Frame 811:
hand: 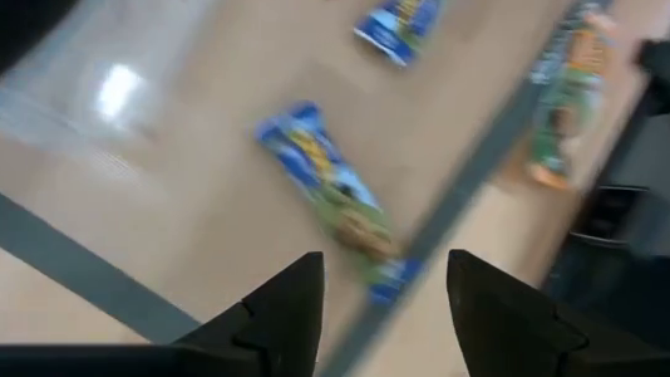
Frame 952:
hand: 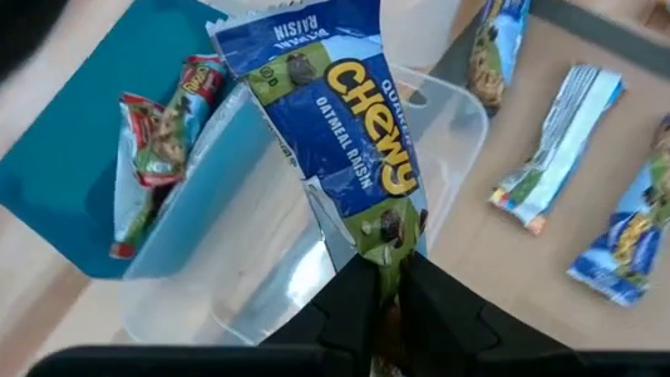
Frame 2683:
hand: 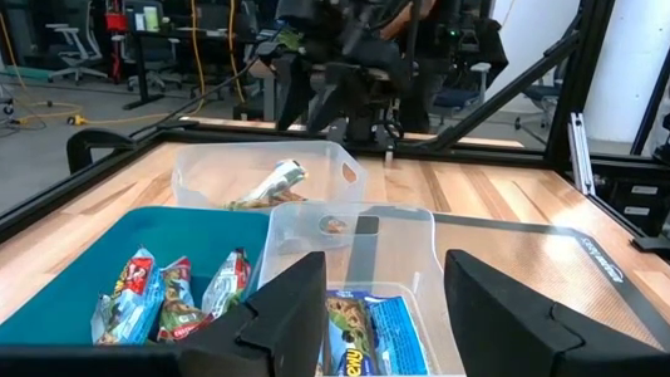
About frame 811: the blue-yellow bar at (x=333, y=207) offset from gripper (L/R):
Left: 23 mm
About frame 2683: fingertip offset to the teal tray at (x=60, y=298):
Left: 203 mm; down: 97 mm; forward: 131 mm
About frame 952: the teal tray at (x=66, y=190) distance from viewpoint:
305 mm
